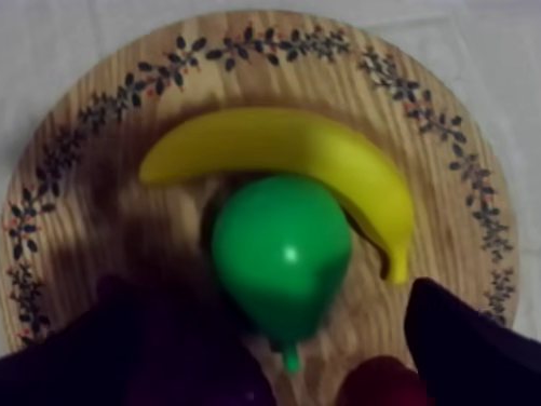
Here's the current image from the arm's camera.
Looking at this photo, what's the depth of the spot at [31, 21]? Somewhere near 22.4 cm.
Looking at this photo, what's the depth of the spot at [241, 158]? Somewhere near 20.5 cm.
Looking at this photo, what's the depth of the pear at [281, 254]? Somewhere near 18.2 cm.
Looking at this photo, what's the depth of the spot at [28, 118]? Somewhere near 22.4 cm.
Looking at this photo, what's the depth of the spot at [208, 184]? Somewhere near 23.3 cm.
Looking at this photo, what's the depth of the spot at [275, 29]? Somewhere near 23.5 cm.
